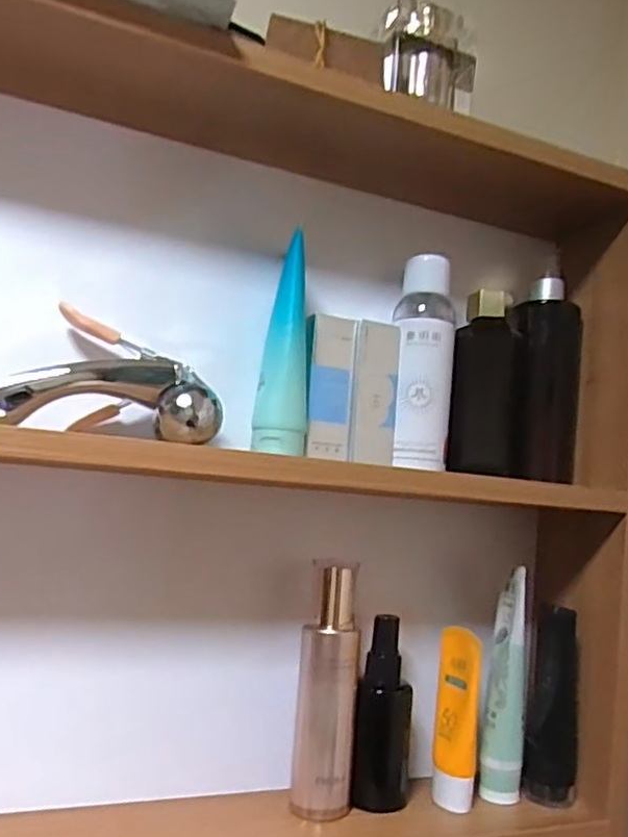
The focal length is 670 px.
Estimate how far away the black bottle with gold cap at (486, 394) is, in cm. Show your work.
Opposite edges: (492, 290), (478, 475)
Actual size: about 14.5 cm
Size in pixels = sqrt((492 - 478)^2 + (475 - 290)^2) = 186 px
Depth = focal length * actual size / size in pixels = 670 * 14.5 / 186 = 52.2 cm
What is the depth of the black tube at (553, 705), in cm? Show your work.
Opposite edges: (557, 606), (548, 806)
Actual size: about 15.5 cm
Size in pixels = sqrt((557 - 548)^2 + (806 - 606)^2) = 200 px
Depth = focal length * actual size / size in pixels = 670 * 15.5 / 200 = 51.9 cm
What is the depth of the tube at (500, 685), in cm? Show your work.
Opposite edges: (514, 569), (499, 805)
Actual size: about 18.1 cm
Size in pixels = sqrt((514 - 499)^2 + (805 - 569)^2) = 236 px
Depth = focal length * actual size / size in pixels = 670 * 18.1 / 236 = 51.4 cm
